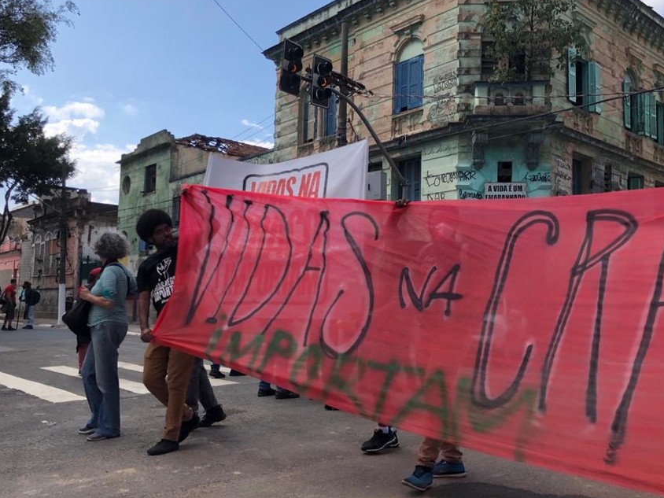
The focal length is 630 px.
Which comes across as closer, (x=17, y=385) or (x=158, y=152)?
(x=17, y=385)

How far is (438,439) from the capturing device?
11.4ft

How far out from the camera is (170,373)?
4.63m

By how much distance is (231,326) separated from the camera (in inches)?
174

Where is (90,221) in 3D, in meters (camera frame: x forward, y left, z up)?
(37.72, 14.63, 1.67)

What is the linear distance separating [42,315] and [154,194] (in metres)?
12.2

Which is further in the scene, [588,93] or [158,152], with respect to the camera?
[158,152]

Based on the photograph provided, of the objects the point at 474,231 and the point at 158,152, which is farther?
the point at 158,152

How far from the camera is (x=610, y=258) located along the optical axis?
3191mm

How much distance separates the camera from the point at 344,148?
21.1 ft

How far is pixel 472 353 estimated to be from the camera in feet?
11.3

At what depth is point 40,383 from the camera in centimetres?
807

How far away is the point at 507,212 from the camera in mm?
3580

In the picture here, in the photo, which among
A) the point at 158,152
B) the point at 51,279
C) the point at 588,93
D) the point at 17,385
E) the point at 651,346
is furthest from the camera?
the point at 51,279

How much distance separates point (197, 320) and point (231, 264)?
1.56 ft

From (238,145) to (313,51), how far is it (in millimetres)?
10152

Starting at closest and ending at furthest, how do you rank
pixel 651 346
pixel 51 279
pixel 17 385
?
1. pixel 651 346
2. pixel 17 385
3. pixel 51 279

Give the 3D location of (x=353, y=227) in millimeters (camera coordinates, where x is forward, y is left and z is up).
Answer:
(4079, -141, 139)

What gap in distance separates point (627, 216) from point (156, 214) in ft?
10.9

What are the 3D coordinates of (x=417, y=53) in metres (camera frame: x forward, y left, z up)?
(17.83, -2.43, 5.57)

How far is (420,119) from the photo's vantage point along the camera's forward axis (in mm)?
17509

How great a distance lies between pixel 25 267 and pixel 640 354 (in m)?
48.2

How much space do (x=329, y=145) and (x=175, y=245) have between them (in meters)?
15.5
